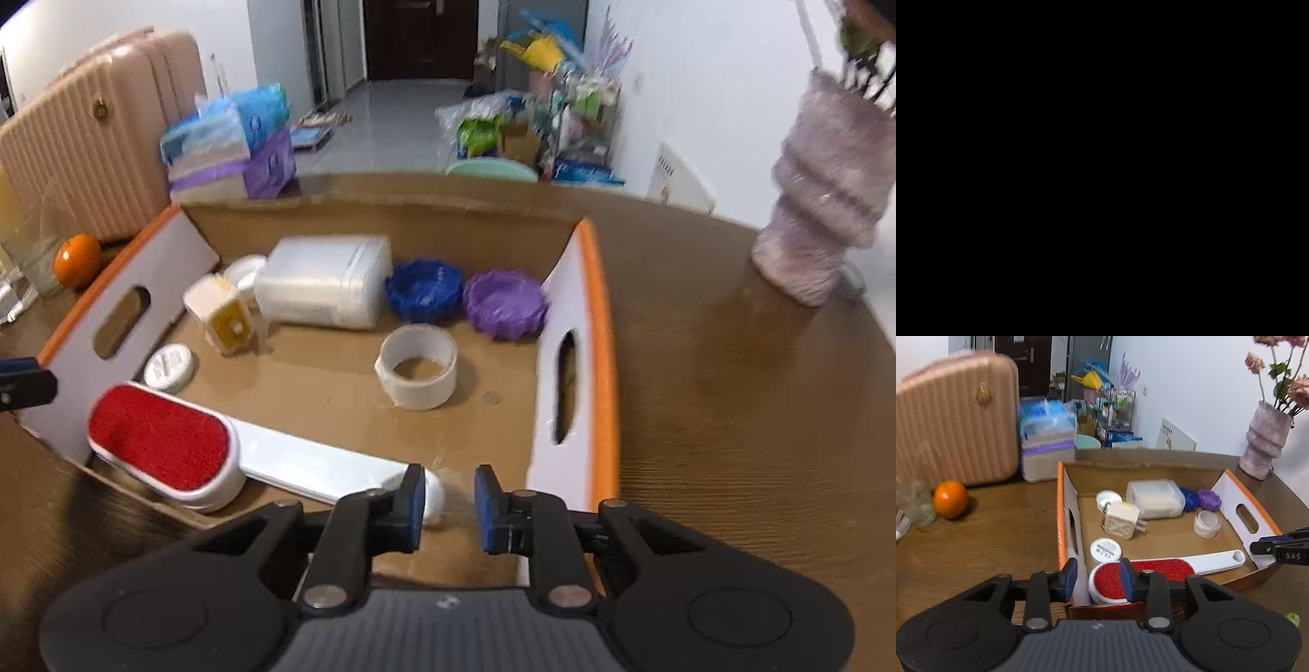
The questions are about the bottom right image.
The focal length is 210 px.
Calculate the distance from the cream plug block seen at (x=1122, y=522) to the pink suitcase seen at (x=946, y=434).
A: 49 cm
B: 32 cm
B: 32 cm

How far back from the lens is the cream plug block seen at (x=1122, y=522)?
A: 17 cm
B: 28 cm
B: 28 cm

is the lilac vase seen at (x=1266, y=442) behind the small round tin seen at (x=1105, y=550) depth-wise
A: Yes
B: No
A: Yes

How far off is the white plastic container seen at (x=1156, y=498) from whoever took this picture?
A: 69 cm
B: 32 cm
C: 7 cm
D: 15 cm
B: 32 cm

Distance of the tape roll seen at (x=1207, y=523) from the lens?
A: 32 cm
B: 18 cm
A: 32 cm

Work out whether point (x=1026, y=365) or the cardboard box seen at (x=1159, y=537) is the more distant one.
A: point (x=1026, y=365)
B: the cardboard box seen at (x=1159, y=537)
A: point (x=1026, y=365)

